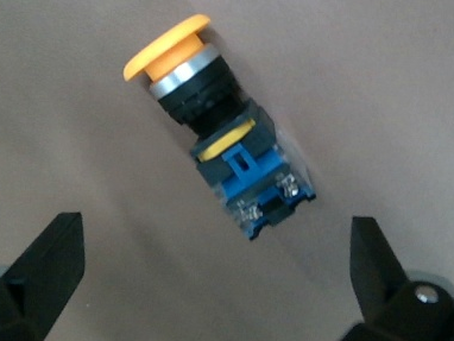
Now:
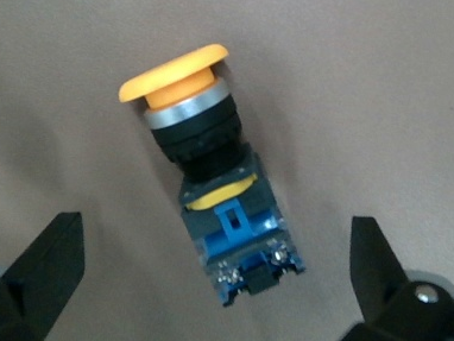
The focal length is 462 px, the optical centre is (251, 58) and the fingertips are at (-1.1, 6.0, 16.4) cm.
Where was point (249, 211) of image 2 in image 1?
[254, 152]
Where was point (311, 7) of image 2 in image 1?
out of view
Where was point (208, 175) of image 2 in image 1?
[213, 128]
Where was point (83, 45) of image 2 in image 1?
[89, 42]
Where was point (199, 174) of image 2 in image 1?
[205, 129]
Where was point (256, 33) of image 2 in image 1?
out of view
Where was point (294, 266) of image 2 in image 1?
[305, 195]
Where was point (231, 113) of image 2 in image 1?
[223, 71]
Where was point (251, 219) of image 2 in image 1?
[257, 159]
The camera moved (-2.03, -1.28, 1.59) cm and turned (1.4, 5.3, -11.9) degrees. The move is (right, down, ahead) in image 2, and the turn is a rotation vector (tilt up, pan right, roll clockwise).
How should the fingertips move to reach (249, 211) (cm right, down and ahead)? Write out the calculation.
Match in image 1: (254, 152)
Lens distortion: small
With the camera's turn undone = (254, 152) rotated by (-1.4, -5.3, 11.9) degrees = (190, 158)
Shift in x = 190 − 249 = -59 px
Pixels from centre = 190 − 251 = -61 px
Depth = (focal length × move right − pixels from centre × move ahead) ÷ shift = (462 × (-2.03) − (-61) × 1.59) ÷ (-59) = (-937.86 − (-96.99)) ÷ (-59) = -840.87 ÷ (-59) = 14.3 cm
Right of the camera = (x − centre x) × depth ÷ focal length = (249 − 251) × 14.3 ÷ 462 = -0.1 cm
Down from the camera = (y − centre y) × depth ÷ focal length = (211 − 58) × 14.3 ÷ 462 = 4.7 cm
From the fingertips = (right, down, depth) − fingertips = (-0.1, 4.7, 14.3) − (-1.1, 6.0, 16.4) = (1.0, -1.3, -2.1) cm
Between the fingers? maybe
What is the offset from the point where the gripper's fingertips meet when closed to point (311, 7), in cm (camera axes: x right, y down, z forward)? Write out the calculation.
Match in image 1: out of view, so can't triangulate
Estimated depth ≈ 17.6 cm
Right of the camera = (x − centre x) × depth ÷ focal length = (311 − 251) × 17.6 ÷ 462 = 2.3 cm
Down from the camera = (y − centre y) × depth ÷ focal length = (7 − 58) × 17.6 ÷ 462 = -1.9 cm
From the fingertips = (right, down, depth) − fingertips = (2.3, -1.9, 17.6) − (-1.1, 6.0, 16.4) = (3.4, -7.9, 1.2) cm
Between the fingers? no
